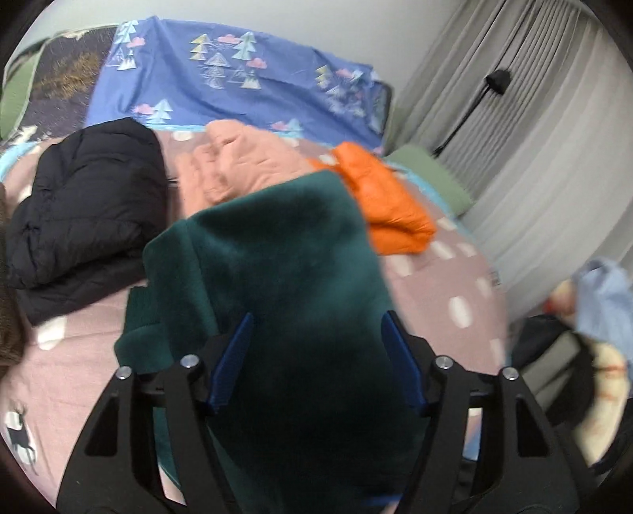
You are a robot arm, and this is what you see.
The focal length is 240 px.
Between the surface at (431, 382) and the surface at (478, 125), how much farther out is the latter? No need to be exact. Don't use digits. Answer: Thirty-nine inches
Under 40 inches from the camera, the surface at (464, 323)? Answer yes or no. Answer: Yes
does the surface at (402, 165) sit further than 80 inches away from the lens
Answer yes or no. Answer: No
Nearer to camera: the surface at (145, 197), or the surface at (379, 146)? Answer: The surface at (145, 197)
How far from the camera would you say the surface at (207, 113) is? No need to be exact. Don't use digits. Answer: Thirty-one inches
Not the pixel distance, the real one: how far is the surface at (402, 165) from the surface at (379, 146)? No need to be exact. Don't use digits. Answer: Seven inches
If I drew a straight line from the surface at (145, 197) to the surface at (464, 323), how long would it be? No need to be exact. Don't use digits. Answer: Twenty-three inches
